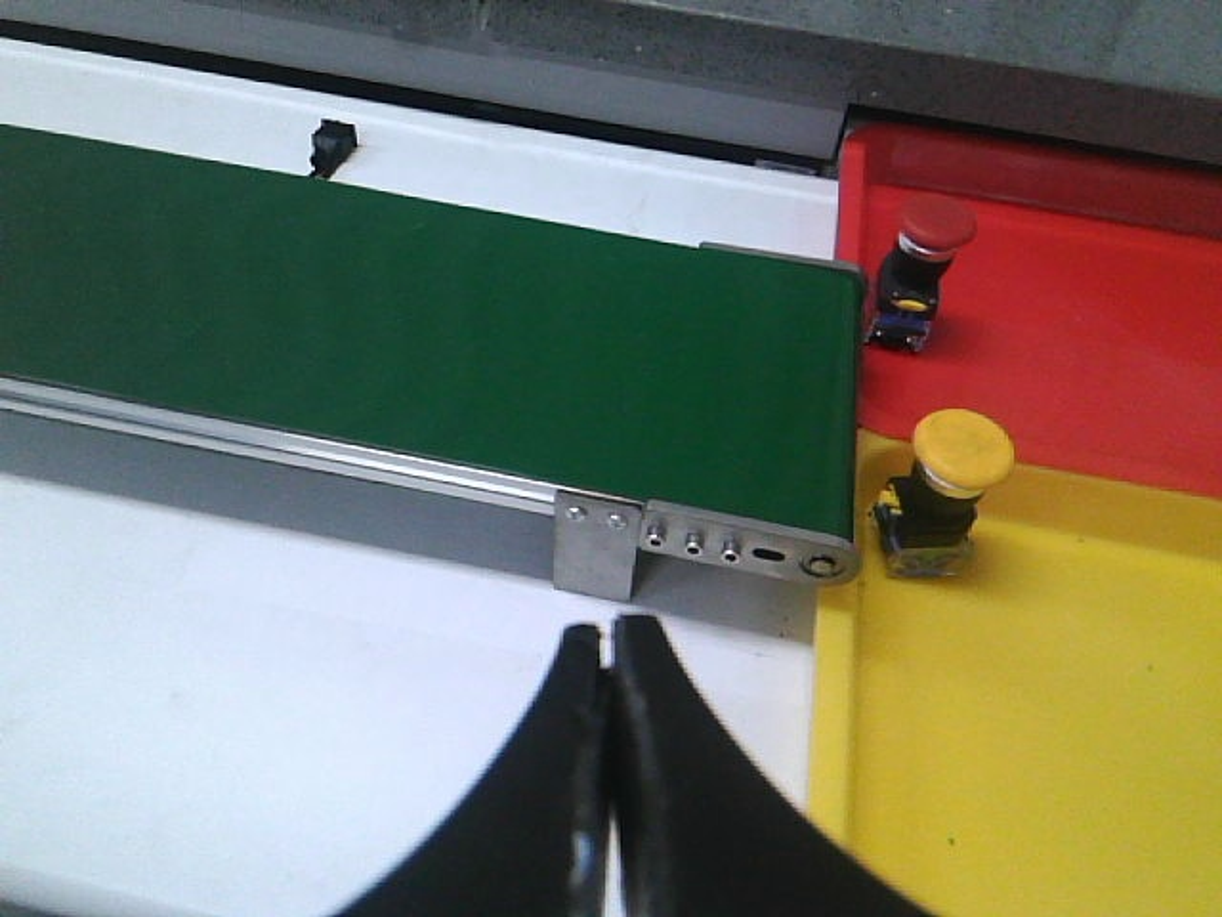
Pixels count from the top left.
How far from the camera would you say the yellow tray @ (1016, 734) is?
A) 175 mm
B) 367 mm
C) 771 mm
B) 367 mm
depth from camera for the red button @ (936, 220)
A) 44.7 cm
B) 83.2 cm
A) 44.7 cm
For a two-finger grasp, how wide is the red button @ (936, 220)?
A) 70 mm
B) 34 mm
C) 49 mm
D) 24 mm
B) 34 mm
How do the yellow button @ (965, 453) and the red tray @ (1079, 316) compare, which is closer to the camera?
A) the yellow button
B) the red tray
A) the yellow button
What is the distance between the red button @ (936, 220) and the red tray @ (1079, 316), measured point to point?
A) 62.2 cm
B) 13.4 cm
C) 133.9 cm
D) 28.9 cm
B) 13.4 cm
